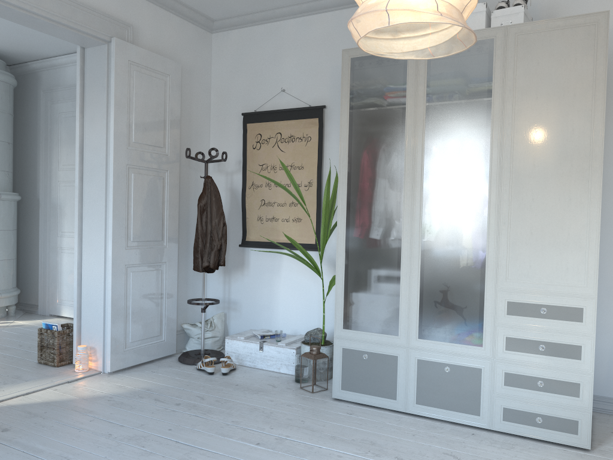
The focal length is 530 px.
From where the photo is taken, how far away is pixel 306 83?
423 centimetres

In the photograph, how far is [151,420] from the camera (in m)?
2.91

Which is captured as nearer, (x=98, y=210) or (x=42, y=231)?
(x=98, y=210)

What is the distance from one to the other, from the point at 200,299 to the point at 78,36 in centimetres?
210

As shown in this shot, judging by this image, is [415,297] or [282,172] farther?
[282,172]

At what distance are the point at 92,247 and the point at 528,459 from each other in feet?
10.0

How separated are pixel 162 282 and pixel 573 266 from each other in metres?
2.89

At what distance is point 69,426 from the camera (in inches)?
110

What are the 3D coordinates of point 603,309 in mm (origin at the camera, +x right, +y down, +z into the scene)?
(1822, 427, 3261)

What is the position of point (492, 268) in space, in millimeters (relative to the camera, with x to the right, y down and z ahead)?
(1004, 155, 2858)

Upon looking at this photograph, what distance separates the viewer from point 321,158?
4.15 meters

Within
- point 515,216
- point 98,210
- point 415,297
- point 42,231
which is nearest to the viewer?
point 515,216

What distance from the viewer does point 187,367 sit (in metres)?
3.98

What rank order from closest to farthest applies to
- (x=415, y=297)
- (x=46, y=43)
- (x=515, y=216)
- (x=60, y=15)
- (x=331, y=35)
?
1. (x=515, y=216)
2. (x=415, y=297)
3. (x=60, y=15)
4. (x=331, y=35)
5. (x=46, y=43)

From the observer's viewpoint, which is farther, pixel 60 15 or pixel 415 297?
pixel 60 15

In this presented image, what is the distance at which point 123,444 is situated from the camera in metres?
2.60

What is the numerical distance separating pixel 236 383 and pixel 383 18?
2851 millimetres

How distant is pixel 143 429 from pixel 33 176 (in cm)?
433

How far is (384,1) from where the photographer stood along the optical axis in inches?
50.8

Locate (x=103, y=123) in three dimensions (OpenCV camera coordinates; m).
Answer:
(-1.42, -0.82, 3.73)

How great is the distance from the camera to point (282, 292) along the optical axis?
4372 millimetres

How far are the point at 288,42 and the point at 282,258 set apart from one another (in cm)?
175

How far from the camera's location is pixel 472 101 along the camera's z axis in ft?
18.2
